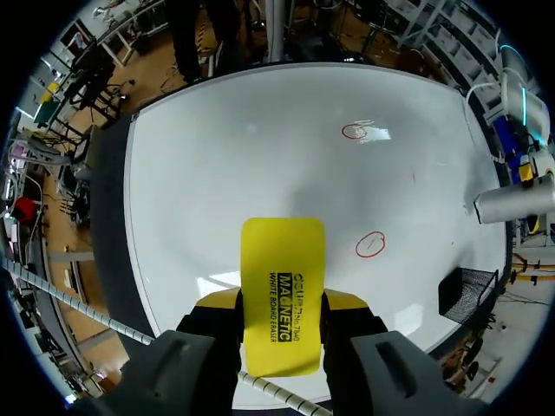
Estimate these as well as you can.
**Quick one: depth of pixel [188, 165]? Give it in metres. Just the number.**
0.220

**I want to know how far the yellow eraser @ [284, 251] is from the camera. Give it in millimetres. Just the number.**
94

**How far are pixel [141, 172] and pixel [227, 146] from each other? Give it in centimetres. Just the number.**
15.0

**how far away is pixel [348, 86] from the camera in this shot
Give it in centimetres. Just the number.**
23.7

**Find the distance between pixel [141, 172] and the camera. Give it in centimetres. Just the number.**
21.9

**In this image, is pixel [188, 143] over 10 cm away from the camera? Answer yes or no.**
Yes.

